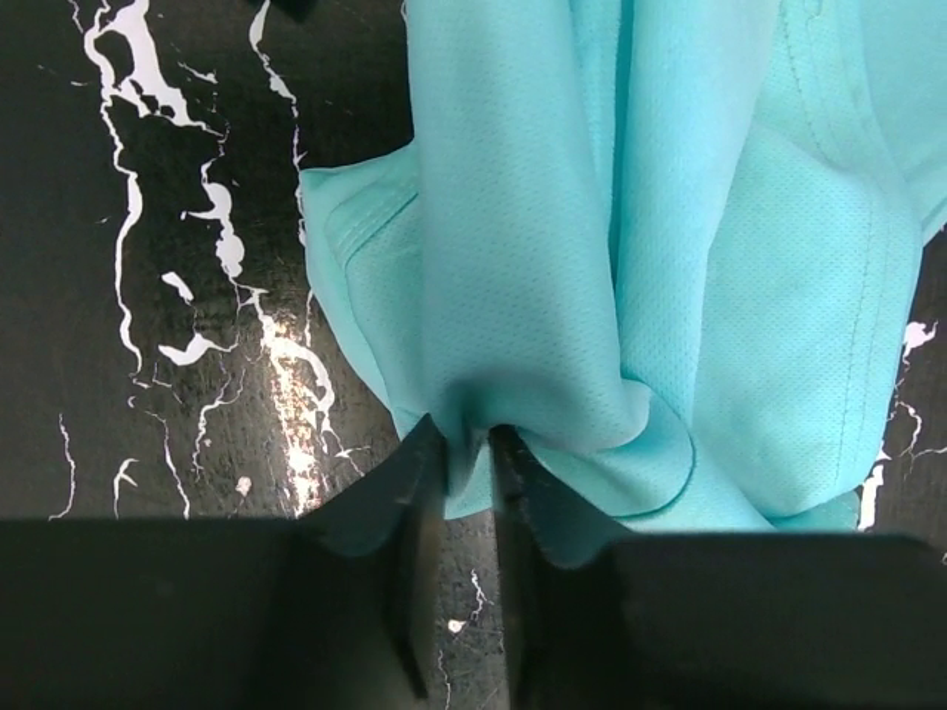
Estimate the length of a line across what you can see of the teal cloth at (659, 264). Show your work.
True size ≈ 18.1 cm
Edge pixels: (308, 264), (918, 264)
Size in pixels = 918 − 308 = 610 px
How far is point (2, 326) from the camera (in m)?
0.177
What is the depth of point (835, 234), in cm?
16.6
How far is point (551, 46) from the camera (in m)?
0.111
